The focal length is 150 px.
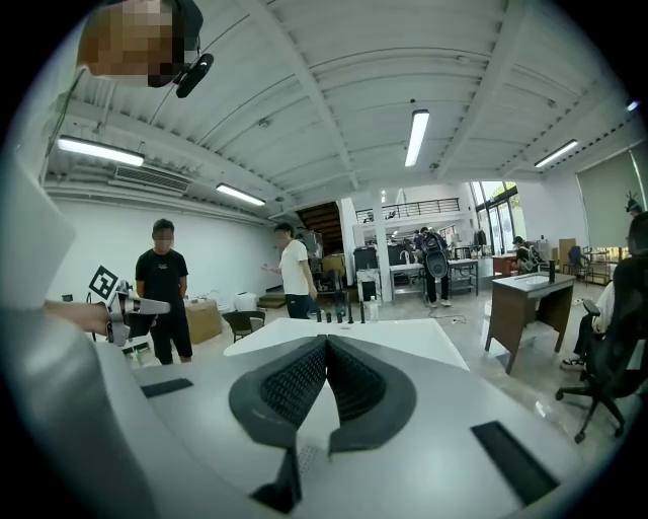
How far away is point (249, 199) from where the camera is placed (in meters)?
2.615

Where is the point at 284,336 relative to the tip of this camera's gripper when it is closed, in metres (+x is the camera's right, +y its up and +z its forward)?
(-0.393, -0.651, 1.171)

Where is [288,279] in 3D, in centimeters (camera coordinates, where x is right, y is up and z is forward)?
(-46.2, -23.5, 172.8)

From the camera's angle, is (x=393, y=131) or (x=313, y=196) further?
(x=313, y=196)

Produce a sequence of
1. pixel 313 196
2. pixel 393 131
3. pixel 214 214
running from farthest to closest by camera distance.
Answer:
pixel 313 196 → pixel 214 214 → pixel 393 131

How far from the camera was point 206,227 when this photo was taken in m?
2.781

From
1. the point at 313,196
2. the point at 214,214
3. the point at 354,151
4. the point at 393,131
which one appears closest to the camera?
the point at 393,131

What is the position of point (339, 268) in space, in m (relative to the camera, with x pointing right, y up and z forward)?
(0.287, -0.218, 3.635)

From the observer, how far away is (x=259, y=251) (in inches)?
171.75

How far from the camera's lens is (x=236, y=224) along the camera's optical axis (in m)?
3.585

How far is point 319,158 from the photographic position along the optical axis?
230.6 cm

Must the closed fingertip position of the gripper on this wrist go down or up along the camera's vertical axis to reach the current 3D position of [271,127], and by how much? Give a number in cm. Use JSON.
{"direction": "up", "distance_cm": 169.4}

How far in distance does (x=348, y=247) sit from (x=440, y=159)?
2874 mm

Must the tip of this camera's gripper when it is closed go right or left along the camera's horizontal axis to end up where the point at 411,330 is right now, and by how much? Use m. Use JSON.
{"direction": "right", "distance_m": 0.640}

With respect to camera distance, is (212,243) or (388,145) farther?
(212,243)

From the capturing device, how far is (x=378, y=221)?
3263 millimetres

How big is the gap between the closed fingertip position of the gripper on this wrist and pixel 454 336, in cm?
235.4

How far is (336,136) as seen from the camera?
1.652 m

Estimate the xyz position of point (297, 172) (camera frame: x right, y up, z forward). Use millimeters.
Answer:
(-586, 1651, 2658)

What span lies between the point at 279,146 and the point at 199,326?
3.170 metres

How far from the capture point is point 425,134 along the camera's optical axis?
5.561ft

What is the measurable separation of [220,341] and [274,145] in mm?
3258

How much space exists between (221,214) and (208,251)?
2.848ft

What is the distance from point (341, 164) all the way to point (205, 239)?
3208 mm

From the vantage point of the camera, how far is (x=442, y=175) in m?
2.694

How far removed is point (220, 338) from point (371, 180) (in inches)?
176.40

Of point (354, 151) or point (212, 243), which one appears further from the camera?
point (212, 243)
